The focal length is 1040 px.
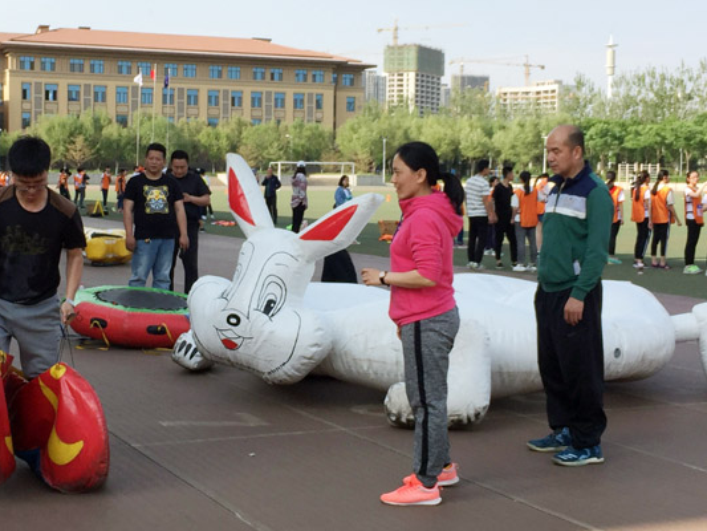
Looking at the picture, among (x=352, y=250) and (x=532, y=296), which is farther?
(x=352, y=250)

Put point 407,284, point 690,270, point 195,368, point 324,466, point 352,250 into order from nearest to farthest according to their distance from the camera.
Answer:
point 407,284
point 324,466
point 195,368
point 690,270
point 352,250

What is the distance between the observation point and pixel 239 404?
300 inches

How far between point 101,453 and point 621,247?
67.4 feet

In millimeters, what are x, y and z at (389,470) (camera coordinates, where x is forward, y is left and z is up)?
(5957, -206, -1178)

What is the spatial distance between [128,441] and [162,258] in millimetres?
4712

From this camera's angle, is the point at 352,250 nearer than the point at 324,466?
No

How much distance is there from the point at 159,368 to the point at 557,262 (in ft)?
14.1

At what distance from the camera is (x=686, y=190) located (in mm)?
18652

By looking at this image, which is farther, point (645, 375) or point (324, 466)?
point (645, 375)

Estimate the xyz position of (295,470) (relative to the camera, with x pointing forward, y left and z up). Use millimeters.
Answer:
(5930, 334, -1173)

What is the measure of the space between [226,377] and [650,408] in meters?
3.40

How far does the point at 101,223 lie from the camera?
33.0 metres

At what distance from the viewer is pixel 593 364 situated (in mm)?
5980

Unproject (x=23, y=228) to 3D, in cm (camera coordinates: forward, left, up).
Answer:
(559, 178, 20)

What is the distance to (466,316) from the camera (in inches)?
278

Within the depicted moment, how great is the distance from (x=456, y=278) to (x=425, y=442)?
3211mm

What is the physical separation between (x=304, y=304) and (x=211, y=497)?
241 cm

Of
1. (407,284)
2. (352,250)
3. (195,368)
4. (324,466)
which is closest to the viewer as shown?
(407,284)

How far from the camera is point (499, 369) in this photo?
721cm

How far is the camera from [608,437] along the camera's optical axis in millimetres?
6847

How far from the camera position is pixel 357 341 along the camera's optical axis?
7.22 meters

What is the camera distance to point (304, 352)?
7.01m
